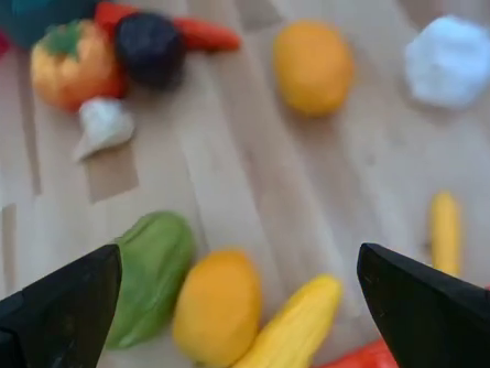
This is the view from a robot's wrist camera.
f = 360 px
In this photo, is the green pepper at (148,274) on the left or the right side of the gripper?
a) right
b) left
b)
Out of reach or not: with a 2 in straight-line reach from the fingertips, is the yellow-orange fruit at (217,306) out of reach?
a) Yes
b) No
a)
